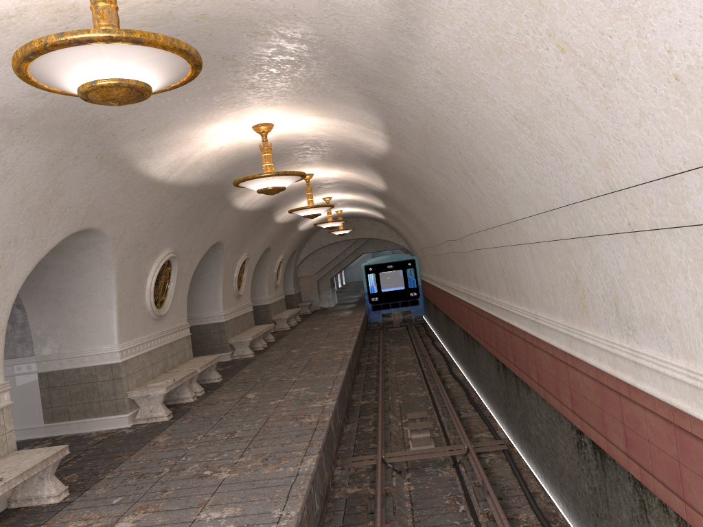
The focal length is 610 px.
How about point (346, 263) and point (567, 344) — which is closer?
point (567, 344)

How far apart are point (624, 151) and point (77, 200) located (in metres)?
5.97

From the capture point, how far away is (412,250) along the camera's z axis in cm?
2561

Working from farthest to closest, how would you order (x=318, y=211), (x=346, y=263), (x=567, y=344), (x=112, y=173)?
(x=346, y=263) → (x=318, y=211) → (x=112, y=173) → (x=567, y=344)

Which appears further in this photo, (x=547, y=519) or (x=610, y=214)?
(x=547, y=519)

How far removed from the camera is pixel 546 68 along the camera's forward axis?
10.3 feet

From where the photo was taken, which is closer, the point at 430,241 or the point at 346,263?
the point at 430,241

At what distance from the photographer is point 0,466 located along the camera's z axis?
5.81 metres

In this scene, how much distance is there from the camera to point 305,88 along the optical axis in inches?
257

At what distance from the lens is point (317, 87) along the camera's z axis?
253 inches

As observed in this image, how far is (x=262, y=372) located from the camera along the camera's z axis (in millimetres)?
12475

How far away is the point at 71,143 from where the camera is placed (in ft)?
19.7

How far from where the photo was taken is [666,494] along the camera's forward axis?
3.63 meters

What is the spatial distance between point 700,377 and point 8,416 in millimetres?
6370

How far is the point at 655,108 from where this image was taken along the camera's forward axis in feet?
8.25

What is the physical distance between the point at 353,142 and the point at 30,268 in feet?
15.4

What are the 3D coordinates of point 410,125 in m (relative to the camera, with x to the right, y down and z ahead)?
(0.63, -1.48, 6.52)

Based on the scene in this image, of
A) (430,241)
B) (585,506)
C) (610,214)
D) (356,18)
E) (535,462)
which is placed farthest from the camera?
(430,241)

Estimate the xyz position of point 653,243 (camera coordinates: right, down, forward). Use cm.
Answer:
(156, -10, 315)

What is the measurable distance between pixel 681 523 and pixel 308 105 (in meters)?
5.60

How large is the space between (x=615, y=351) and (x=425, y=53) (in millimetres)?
2403

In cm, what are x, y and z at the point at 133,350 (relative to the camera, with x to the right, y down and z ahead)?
(-344, 137, 962)

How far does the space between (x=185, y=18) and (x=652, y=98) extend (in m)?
3.53
